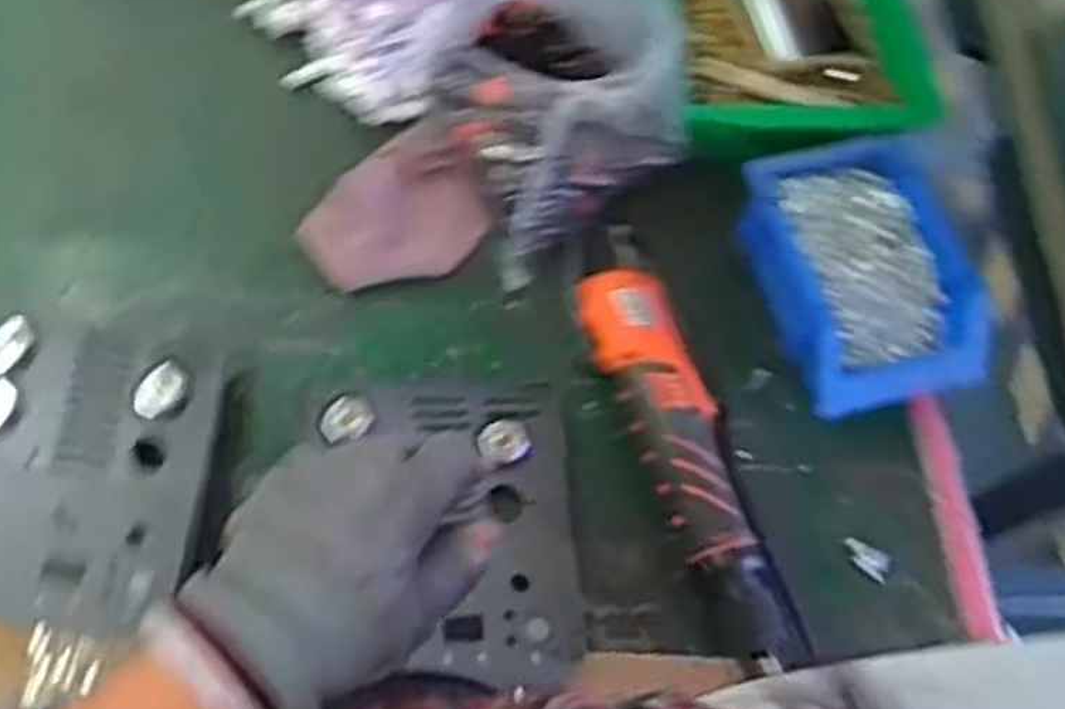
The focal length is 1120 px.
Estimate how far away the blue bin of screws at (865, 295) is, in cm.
70.0
